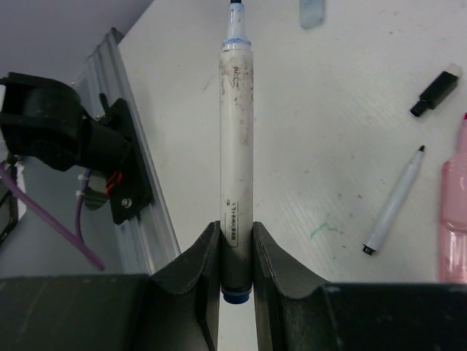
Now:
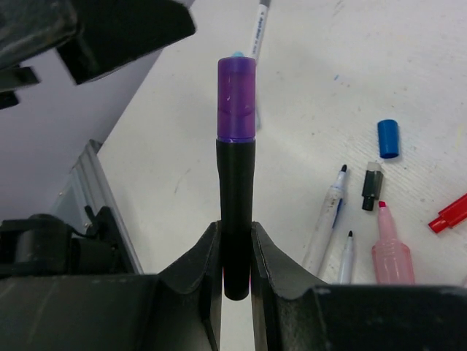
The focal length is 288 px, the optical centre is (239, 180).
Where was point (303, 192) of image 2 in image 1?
[363, 98]
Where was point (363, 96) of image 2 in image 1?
out of view
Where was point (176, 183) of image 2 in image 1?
[207, 79]
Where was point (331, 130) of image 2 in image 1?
[417, 28]
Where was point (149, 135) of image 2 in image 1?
[182, 26]
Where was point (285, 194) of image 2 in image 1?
[340, 98]
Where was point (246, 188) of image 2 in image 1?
moved
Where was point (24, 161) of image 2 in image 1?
[36, 35]
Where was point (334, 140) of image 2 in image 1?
[419, 40]
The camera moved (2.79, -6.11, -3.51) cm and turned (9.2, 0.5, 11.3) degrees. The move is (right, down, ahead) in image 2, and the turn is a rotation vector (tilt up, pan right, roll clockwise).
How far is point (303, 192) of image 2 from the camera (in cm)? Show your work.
Match in image 1: (363, 98)
Lens distortion: small
Corrected for the turn = (363, 98) rotated by (-9.2, -0.5, -11.3) degrees = (342, 125)
Disparity in y = 125 - 192 = -67 px
Pixels from centre = 125 - 180 = -55 px
Depth = (focal length * move down - pixels from centre * move ahead) / disparity = (288 * (-6.11) - (-55) * (-3.51)) / (-67) = (-1759.68 - 193.05) / (-67) = -1952.73 / (-67) = 29.1 cm
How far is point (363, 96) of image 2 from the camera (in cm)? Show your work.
Match in image 1: out of view, so can't triangulate
Depth by eye: about 27.4 cm
